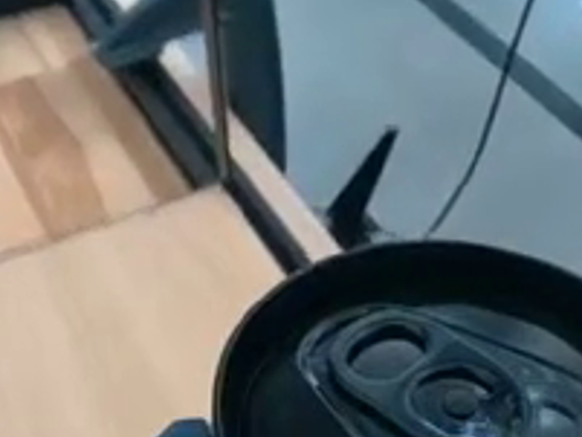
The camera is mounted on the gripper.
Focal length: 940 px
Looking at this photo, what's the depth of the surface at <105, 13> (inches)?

~21.1 inches

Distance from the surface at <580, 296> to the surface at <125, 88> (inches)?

~16.5 inches

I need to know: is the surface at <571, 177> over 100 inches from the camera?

no

